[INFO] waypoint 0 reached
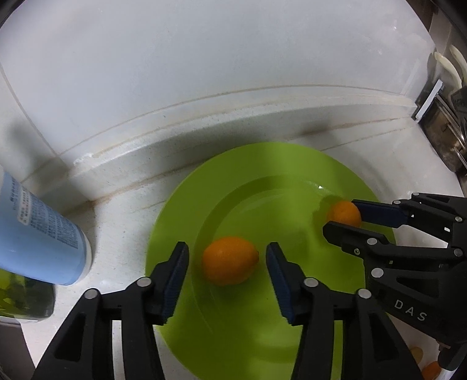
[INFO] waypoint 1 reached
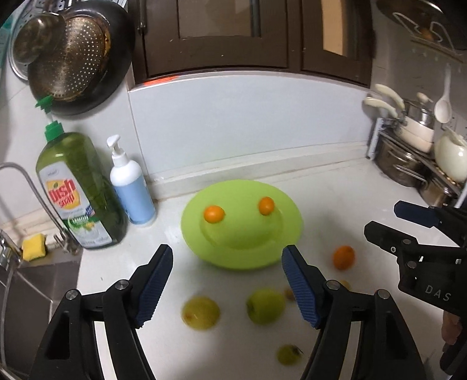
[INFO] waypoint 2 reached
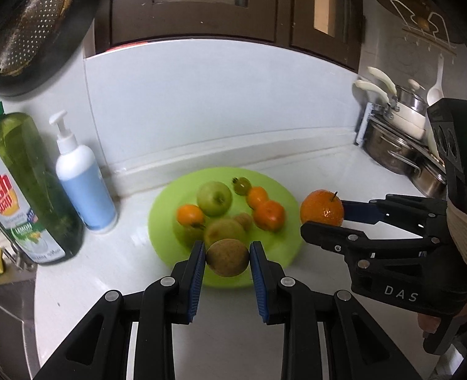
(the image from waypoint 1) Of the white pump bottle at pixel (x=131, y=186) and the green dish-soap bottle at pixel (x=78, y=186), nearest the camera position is the green dish-soap bottle.
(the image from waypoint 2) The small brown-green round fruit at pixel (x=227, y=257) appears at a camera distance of 4.4 in.
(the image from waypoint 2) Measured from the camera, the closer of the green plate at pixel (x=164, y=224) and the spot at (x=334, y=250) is the spot at (x=334, y=250).
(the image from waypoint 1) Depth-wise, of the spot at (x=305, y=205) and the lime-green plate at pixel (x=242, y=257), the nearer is the lime-green plate at pixel (x=242, y=257).
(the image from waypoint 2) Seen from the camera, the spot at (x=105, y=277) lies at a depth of 7.3 in.
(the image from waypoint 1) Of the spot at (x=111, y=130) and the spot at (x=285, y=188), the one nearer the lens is the spot at (x=111, y=130).
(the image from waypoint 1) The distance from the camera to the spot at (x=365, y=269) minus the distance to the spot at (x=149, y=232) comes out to -3.3 in.
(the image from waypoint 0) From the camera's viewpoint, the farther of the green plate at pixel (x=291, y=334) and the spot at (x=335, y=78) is the spot at (x=335, y=78).
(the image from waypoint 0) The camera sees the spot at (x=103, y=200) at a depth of 6.3 in.
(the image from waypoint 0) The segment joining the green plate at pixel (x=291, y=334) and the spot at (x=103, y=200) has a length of 8.3 in.
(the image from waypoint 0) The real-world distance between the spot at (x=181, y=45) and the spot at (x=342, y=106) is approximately 8.0 in.
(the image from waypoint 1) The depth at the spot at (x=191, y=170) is 16.4 in.
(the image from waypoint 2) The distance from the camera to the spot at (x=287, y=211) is 10.9 in.
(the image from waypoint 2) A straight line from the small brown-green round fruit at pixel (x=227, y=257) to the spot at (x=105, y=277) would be 7.6 in long.
